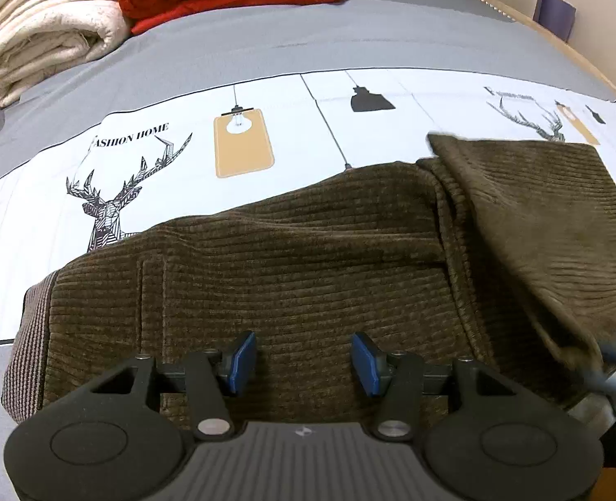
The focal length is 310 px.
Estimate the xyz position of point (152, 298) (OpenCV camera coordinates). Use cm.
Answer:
(-10.5, 3.1, 18.8)

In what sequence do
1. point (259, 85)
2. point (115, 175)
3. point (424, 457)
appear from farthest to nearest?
1. point (259, 85)
2. point (115, 175)
3. point (424, 457)

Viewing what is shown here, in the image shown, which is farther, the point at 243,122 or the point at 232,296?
the point at 243,122

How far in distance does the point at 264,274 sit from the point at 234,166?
13.2 cm

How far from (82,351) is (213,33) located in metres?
0.614

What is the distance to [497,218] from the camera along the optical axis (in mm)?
178

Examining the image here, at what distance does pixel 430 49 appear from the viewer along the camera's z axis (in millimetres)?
463

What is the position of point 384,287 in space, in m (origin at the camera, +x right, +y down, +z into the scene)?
(0.054, 0.026, 0.211)

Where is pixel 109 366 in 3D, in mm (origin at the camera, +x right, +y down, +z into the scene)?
(-132, 75, 162)

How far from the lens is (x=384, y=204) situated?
0.225 metres

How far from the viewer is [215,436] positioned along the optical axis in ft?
0.182

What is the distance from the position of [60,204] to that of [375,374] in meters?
0.376

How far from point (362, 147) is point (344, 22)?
0.439 meters

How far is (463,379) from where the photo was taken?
0.076m

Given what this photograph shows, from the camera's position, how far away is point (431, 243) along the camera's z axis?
218 mm

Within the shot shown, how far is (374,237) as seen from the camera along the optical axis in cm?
21.8

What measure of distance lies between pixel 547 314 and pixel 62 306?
329 millimetres

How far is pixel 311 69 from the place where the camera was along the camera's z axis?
0.396 metres

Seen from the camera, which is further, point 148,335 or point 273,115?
point 273,115

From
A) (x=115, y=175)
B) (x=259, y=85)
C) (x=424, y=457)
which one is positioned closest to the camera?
(x=424, y=457)

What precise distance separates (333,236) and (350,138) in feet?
0.478

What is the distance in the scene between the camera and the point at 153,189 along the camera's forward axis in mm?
278

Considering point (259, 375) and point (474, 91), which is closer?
point (259, 375)
